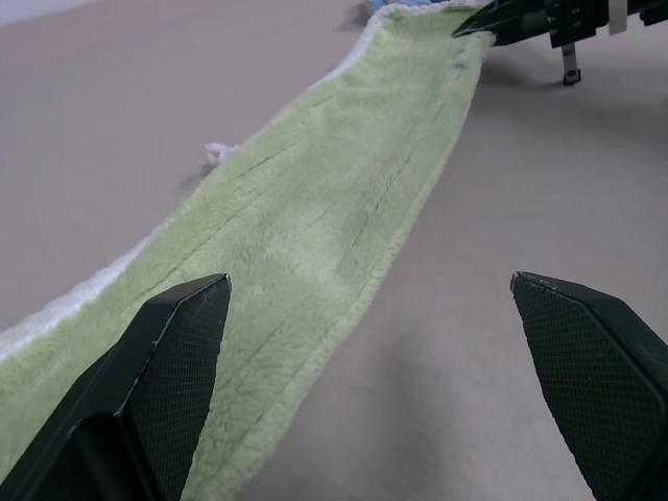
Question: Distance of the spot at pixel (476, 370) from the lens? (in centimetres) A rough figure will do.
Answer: ~15 cm

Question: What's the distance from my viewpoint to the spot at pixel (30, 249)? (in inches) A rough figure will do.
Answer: ~8 in

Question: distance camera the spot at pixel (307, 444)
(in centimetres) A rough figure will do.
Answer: ~13 cm

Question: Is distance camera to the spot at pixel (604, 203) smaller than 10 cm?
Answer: No

